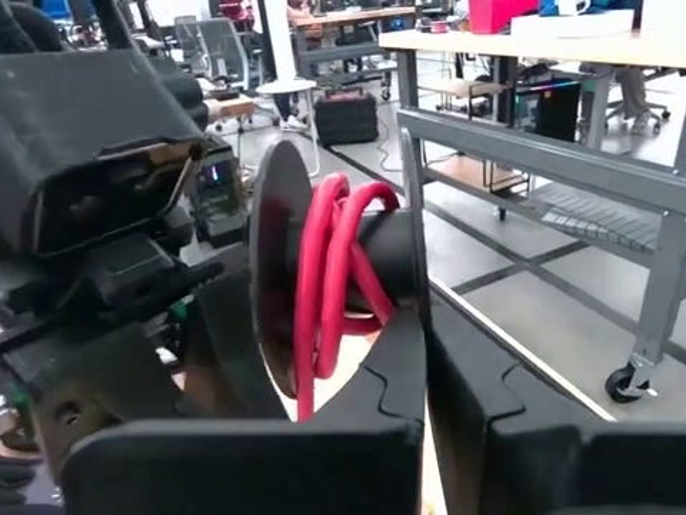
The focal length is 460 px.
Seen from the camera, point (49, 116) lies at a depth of 0.1 metres.
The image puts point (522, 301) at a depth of 1.8 metres.
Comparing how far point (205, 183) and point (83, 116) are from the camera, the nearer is point (83, 116).
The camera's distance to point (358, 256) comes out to 0.1 metres.
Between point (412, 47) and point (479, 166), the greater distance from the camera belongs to point (479, 166).
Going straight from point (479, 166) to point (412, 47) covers 0.6 metres.
